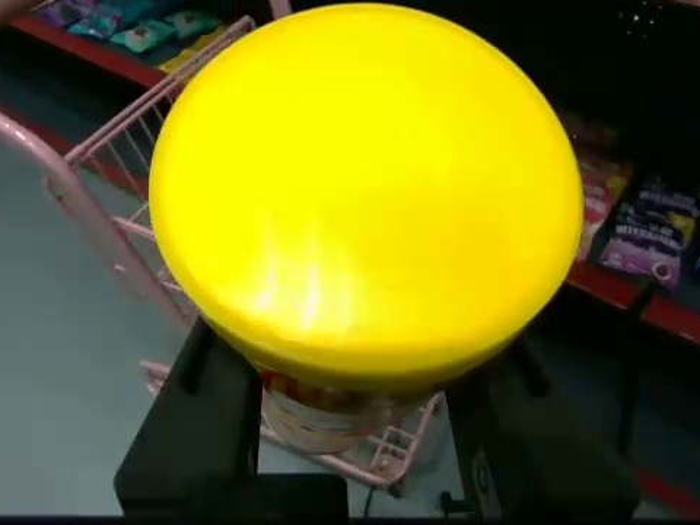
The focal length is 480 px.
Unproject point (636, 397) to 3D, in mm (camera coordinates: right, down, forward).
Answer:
(615, 292, 1066)

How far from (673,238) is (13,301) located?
1.53 meters

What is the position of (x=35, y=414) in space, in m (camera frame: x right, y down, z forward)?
(-0.768, 0.373, 1.092)

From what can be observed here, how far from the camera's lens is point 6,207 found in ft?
4.72

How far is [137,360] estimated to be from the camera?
1.18m

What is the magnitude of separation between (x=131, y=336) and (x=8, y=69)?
1287 mm

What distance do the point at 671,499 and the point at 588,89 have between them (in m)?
0.81

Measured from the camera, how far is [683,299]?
2.429 feet

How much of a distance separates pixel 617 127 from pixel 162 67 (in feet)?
3.01

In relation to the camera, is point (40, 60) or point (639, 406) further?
point (40, 60)

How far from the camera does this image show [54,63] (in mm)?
1712

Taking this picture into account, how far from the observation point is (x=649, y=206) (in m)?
0.83

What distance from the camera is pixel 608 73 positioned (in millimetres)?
839

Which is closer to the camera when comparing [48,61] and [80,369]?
[80,369]

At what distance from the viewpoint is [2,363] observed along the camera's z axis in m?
1.16

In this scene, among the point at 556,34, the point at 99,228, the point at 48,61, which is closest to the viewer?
the point at 99,228

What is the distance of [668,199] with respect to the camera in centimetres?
84.1

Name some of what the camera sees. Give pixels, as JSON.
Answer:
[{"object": "can", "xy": [365, 190]}]
